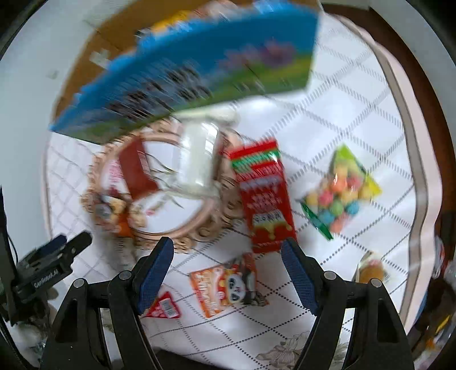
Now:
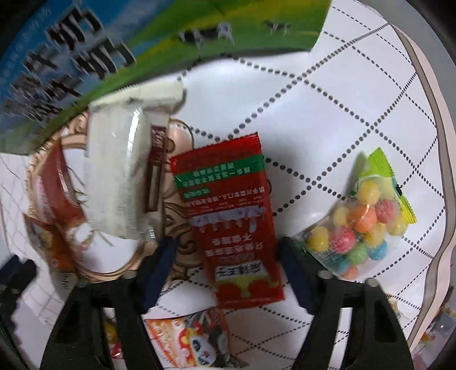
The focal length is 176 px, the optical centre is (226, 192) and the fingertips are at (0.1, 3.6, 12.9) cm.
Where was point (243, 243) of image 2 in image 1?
[270, 199]
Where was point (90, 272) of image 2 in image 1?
[147, 234]
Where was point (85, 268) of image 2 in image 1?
[142, 232]
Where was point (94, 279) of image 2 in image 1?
[150, 240]
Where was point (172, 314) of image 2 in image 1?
[214, 263]
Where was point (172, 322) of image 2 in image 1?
[213, 269]
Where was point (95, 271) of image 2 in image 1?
[152, 233]
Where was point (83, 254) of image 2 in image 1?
[147, 219]
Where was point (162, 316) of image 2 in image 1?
[205, 267]
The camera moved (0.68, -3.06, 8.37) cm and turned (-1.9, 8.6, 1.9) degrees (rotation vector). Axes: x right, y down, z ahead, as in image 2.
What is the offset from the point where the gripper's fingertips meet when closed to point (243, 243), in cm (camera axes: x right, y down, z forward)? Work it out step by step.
In image 1: (270, 199)
Lens distortion: small
Corrected for the turn = (270, 199) rotated by (1.9, -8.6, -1.9) degrees = (243, 192)
Shift in y = 192 - 243 = -51 px
Pixels from centre = 192 - 192 = 0 px
Depth = (focal length * move down - pixels from centre * move ahead) / shift = (176 * (-3.06) - 0 * 8.37) / (-51) = (-538.56 - 0) / (-51) = -538.56 / (-51) = 10.6 cm
Right of the camera = (x - centre x) * depth / focal length = (243 - 226) * 10.6 / 176 = 1.0 cm
Down from the camera = (y - centre y) * depth / focal length = (243 - 192) * 10.6 / 176 = 3.1 cm
Offset = (right, down, depth) - fingertips = (1.0, 3.1, 10.6) - (0.1, 3.6, 12.9) = (0.9, -0.5, -2.3) cm
Would closing now pinch that exact spot? maybe
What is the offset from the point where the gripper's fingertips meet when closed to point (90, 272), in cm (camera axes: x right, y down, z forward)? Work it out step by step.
In image 1: (147, 234)
Lens distortion: too large to triangulate
Depth: about 13.9 cm
Right of the camera: about -15.5 cm
Down from the camera: about 9.1 cm
Offset = (right, down, depth) - fingertips = (-15.5, 9.1, 13.9) - (0.1, 3.6, 12.9) = (-15.6, 5.5, 1.0) cm
Would closing now pinch that exact spot? no
